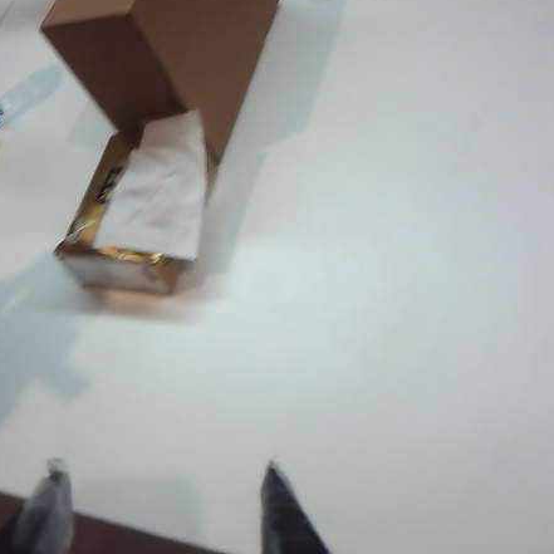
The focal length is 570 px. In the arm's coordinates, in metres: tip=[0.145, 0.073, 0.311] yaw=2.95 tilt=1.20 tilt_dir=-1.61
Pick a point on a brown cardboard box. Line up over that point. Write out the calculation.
Brown cardboard box: pixel (161, 32)
Spot straight below the gripper: below the picture
Offset right in the picture ≈ -0.105 m
Offset up in the picture ≈ 0.377 m
Picture right, in the arm's axes = (cos(yaw), sin(yaw)) = (cos(2.95), sin(2.95)) = (-0.982, 0.190)
Picture up, in the arm's axes = (-sin(yaw), cos(yaw)) = (-0.190, -0.982)
Move = offset right · picture right + offset up · picture up = -0.105 · (-0.982, 0.190) + 0.377 · (-0.190, -0.982) = (0.031, -0.390) m
Goal = tip + move = (0.145, 0.073) + (0.031, -0.390) = (0.176, -0.317) m
Distance to move = √(0.031² + (-0.390)²) = 0.391 m
Lined up to begin with (within 0.02 m)? 0.391 ≥ 0.02, so no
